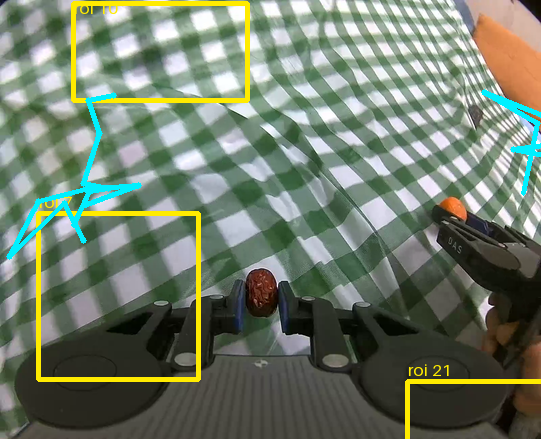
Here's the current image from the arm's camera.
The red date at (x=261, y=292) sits 13.3 cm from the camera.
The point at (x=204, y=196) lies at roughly 26.1 cm from the camera.
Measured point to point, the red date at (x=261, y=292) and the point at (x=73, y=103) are 33.6 cm apart.
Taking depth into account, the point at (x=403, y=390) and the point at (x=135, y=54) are 41.8 cm apart.
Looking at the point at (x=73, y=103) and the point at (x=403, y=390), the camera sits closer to the point at (x=403, y=390).
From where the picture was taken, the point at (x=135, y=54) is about 26.4 cm away.
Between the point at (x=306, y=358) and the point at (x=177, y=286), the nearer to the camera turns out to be the point at (x=306, y=358).
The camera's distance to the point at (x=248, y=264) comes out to 22.4 cm.
